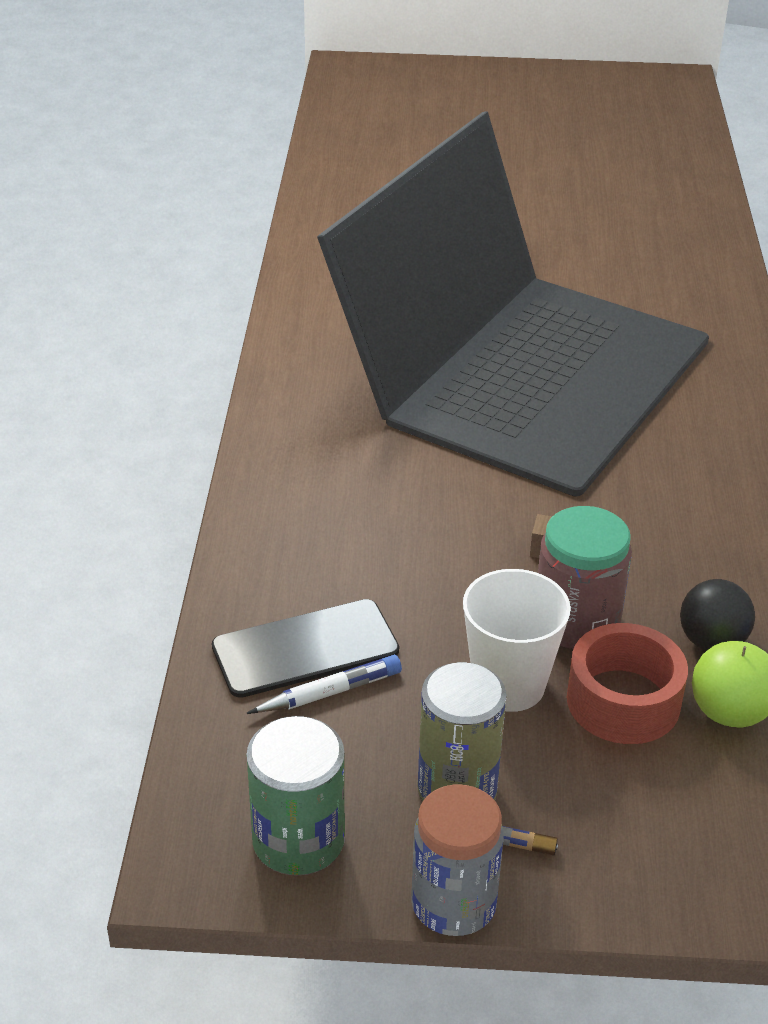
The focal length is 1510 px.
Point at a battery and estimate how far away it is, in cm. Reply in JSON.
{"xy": [530, 841], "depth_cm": 119.9}
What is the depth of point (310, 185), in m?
2.067
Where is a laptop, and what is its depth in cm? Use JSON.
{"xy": [491, 325], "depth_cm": 178.0}
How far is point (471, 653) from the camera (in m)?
1.303
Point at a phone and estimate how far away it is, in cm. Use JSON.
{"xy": [303, 647], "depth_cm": 136.9}
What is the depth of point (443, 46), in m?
2.403
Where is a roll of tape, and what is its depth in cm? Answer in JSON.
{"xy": [636, 658], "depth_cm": 135.0}
